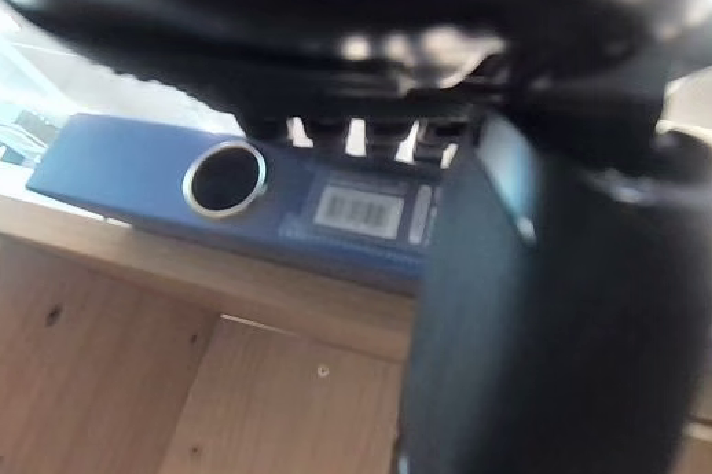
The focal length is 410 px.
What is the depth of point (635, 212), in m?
0.042
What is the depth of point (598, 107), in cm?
5.4
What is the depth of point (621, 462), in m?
0.045
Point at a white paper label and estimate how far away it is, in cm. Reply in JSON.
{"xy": [363, 209], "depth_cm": 10.4}
